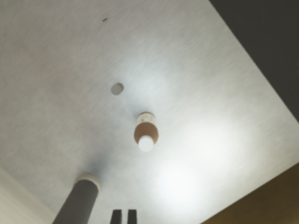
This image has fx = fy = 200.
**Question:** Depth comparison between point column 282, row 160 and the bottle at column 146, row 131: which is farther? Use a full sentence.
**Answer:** In this photo, of point column 282, row 160 and the bottle at column 146, row 131, the more distant one is point column 282, row 160.

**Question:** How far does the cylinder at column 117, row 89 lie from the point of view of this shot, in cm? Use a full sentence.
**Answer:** From the lens, the cylinder at column 117, row 89 is about 48.0 cm away.

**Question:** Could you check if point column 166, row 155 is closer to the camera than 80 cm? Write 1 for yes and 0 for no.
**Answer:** 1

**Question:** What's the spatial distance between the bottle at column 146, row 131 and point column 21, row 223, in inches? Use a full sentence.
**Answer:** As the crow flies, the bottle at column 146, row 131 to point column 21, row 223 is 20.9 in.

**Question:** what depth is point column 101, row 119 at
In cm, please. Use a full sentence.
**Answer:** The estimated depth of point column 101, row 119 from the camera is 55.1 cm.

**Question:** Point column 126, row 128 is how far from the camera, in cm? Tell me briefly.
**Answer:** The depth of point column 126, row 128 is 55.8 cm.

